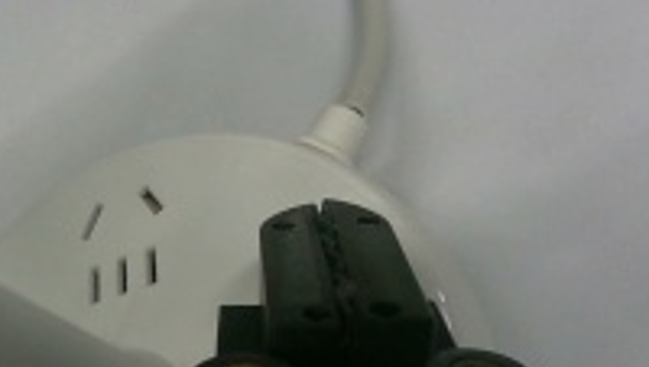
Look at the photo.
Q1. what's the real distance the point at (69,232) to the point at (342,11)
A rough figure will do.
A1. roughly 9 cm

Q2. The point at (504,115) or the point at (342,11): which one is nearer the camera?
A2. Closer: the point at (504,115)

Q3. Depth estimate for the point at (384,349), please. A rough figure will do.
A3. Somewhere near 8 cm.

